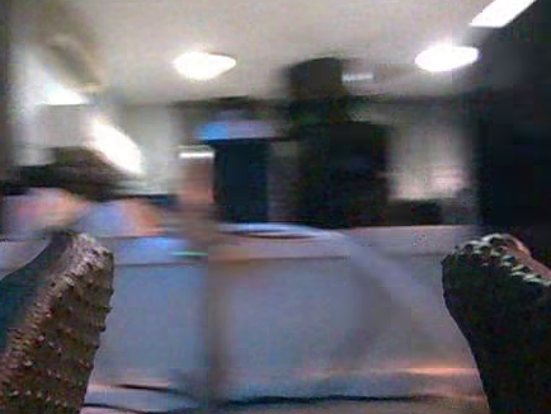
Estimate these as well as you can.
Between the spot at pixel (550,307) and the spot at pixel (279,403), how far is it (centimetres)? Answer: 59.5 centimetres.
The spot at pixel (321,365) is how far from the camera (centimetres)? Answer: 62.7 centimetres.
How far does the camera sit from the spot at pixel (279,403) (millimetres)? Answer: 623 millimetres.
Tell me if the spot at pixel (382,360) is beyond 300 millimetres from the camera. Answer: Yes.
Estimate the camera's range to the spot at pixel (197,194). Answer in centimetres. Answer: 42.6 centimetres.
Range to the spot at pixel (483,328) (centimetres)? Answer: 8.9 centimetres.
